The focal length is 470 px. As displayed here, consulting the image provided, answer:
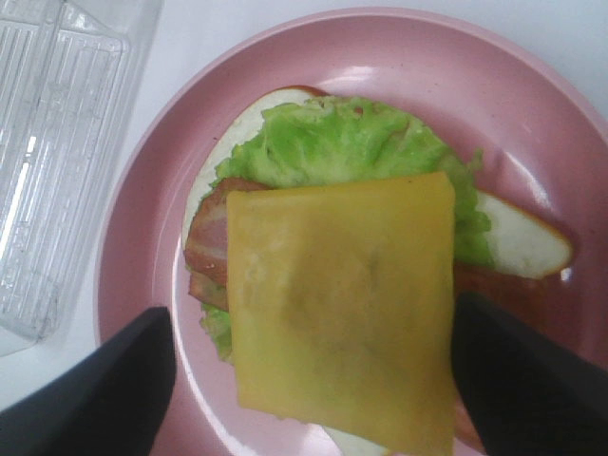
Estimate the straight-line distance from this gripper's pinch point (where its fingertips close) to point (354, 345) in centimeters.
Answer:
1.6

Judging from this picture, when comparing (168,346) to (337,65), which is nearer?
(168,346)

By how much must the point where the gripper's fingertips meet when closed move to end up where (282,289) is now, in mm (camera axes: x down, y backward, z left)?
(-8, -18, 7)

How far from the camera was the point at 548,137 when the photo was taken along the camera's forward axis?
6.21 inches

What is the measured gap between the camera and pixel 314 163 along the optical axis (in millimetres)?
176

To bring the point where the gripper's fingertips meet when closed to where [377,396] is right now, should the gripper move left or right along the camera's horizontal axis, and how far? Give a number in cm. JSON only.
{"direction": "right", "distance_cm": 1.9}

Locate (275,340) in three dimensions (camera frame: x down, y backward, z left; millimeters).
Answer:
(38, -139, 8)

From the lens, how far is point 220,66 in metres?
0.192

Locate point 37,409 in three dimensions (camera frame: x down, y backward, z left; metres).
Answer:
(0.031, -0.075, 0.042)

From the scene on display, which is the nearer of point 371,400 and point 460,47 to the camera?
point 371,400

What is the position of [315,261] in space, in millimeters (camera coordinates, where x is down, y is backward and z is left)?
(14, -134, -3)

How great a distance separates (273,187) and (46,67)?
6.88 inches

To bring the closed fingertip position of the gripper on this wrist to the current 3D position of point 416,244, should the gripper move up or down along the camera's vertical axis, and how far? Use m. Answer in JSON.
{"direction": "up", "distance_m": 0.023}

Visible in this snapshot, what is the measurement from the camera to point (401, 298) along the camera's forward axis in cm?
12.3

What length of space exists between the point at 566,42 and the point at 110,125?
211mm

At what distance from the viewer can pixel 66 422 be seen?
0.071 meters

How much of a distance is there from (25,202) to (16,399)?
106 millimetres

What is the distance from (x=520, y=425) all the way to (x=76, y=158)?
0.241 metres

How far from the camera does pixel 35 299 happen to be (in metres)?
0.256

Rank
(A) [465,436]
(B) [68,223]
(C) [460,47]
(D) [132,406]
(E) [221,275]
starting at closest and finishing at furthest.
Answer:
(D) [132,406], (A) [465,436], (C) [460,47], (E) [221,275], (B) [68,223]

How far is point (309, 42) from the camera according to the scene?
0.185 m

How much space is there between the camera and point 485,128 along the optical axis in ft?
0.571

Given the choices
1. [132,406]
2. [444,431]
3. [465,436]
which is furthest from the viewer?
[465,436]

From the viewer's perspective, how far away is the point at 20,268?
262mm

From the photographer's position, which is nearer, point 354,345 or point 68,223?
point 354,345

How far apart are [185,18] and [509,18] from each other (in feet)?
0.493

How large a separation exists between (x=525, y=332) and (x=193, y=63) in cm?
19.7
